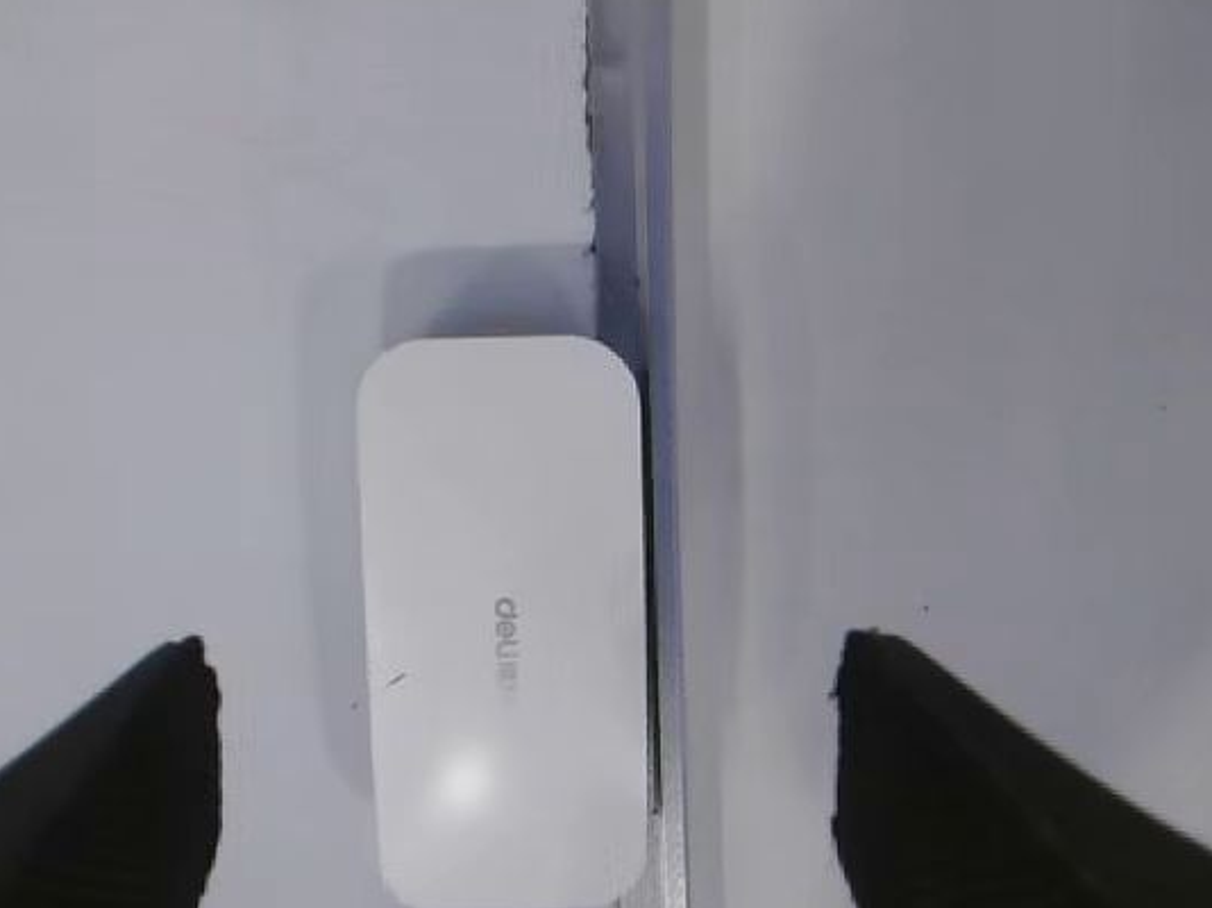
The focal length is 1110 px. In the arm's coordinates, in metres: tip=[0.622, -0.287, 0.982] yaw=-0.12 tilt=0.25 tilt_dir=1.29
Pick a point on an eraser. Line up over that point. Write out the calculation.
Eraser: pixel (507, 620)
Where the gripper would land: (493, 491)
Gap right in the image ≈ 0.002 m
Gap up in the image ≈ -0.029 m
Image right, in the arm's axes = (cos(yaw), sin(yaw)) = (cos(-0.12), sin(-0.12)) = (0.993, -0.120)
Image up, in the arm's axes = (-sin(yaw), cos(yaw)) = (0.120, 0.993)
Move = gap right * image right + gap up * image up = 0.002 * (0.993, -0.120) + (-0.029) * (0.120, 0.993) = (-0.001, -0.029) m
Target = tip + move = (0.622, -0.287) + (-0.001, -0.029) = (0.621, -0.316) m
Distance to move = sqrt((-0.001)^2 + (-0.029)^2) = 0.029 m
Lined up before the move (within 0.02 m)? 0.029 >= 0.02, so no
